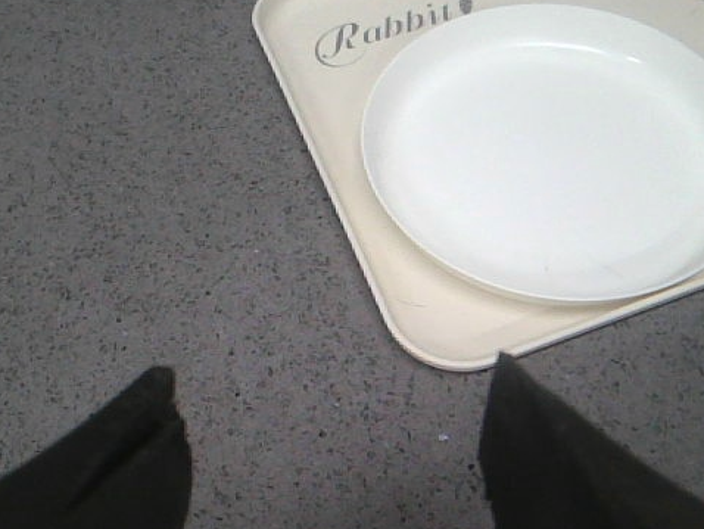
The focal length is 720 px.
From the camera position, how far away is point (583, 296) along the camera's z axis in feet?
1.02

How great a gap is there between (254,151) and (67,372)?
0.465 feet

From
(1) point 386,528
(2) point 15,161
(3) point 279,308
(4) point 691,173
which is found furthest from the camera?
(2) point 15,161

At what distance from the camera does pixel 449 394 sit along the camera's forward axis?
30.0cm

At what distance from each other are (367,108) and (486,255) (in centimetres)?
9.6

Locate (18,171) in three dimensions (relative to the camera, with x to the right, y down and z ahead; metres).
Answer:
(-0.173, -0.048, 0.374)

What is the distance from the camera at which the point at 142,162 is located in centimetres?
37.3

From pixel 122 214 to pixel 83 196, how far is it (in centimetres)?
2.5

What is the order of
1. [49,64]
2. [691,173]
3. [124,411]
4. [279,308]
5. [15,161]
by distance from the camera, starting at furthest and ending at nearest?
[49,64] > [15,161] > [691,173] > [279,308] > [124,411]

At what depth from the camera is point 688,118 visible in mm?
368

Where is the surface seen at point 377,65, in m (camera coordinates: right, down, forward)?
(0.014, -0.111, 0.402)

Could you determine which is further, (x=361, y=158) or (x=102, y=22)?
(x=102, y=22)

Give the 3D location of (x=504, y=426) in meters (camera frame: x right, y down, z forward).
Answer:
(0.023, 0.025, 0.110)

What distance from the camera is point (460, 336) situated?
313 mm

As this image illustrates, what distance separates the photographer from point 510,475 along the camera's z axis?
0.11 metres

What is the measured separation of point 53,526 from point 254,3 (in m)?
0.41

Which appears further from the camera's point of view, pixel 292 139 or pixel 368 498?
pixel 292 139

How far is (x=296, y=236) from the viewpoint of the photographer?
1.131 ft

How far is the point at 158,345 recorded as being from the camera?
0.32 m

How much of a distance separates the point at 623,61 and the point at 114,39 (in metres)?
0.29

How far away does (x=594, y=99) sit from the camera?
0.38m

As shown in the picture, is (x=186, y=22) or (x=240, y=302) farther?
(x=186, y=22)

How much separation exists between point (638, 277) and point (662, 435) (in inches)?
2.74
